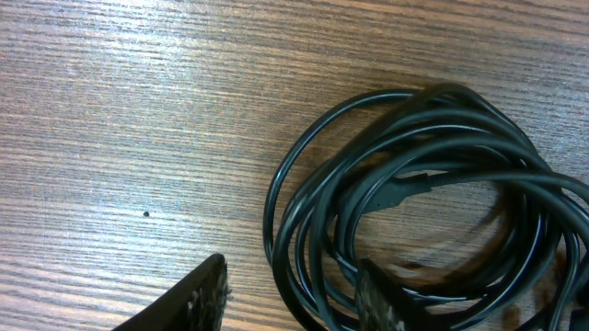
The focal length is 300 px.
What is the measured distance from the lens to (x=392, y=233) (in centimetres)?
12.2

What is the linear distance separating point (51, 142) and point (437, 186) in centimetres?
14.4

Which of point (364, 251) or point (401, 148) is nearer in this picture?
point (401, 148)

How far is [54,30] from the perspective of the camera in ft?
0.33

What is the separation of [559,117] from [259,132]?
10.8 centimetres

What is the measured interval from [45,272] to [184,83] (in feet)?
0.35

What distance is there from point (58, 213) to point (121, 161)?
3.8 centimetres

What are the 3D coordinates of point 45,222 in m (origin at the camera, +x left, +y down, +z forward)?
(0.105, 0.024, 0.124)

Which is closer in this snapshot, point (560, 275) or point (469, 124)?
point (469, 124)

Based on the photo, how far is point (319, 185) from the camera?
0.323ft

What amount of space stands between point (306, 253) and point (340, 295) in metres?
0.02

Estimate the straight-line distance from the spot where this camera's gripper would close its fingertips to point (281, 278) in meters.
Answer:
0.01

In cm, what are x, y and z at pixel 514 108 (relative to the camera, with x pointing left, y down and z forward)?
(-7.9, -2.1, 10.6)

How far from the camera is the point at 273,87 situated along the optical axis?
10.6 cm

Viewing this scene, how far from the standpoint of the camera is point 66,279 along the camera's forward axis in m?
0.13

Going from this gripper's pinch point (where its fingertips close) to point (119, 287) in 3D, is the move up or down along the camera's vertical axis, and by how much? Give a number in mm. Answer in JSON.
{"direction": "down", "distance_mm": 21}

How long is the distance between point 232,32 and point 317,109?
39mm

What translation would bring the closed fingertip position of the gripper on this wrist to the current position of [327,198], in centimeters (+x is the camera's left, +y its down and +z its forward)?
(-1.2, -2.3, 0.4)

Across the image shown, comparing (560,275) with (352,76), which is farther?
(560,275)

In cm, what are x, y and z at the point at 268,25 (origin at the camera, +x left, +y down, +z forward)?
(0.9, -4.7, 10.0)

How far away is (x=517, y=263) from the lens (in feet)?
0.38

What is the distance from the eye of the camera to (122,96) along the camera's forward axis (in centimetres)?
10.7

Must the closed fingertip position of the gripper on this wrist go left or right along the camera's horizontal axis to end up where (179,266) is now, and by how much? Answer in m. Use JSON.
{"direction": "left", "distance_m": 0.049}

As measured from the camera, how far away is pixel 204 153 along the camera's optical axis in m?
0.11

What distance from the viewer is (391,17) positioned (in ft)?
0.32
